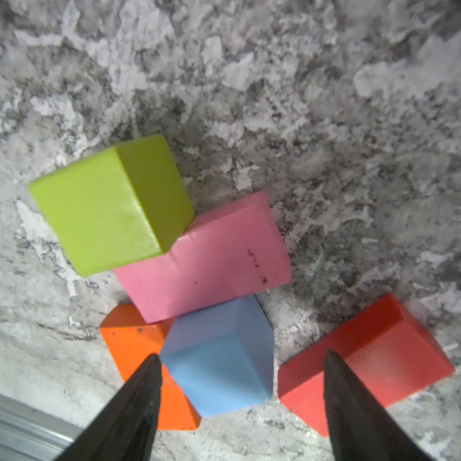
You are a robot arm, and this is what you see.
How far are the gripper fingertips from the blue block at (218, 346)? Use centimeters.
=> 1.8 centimeters
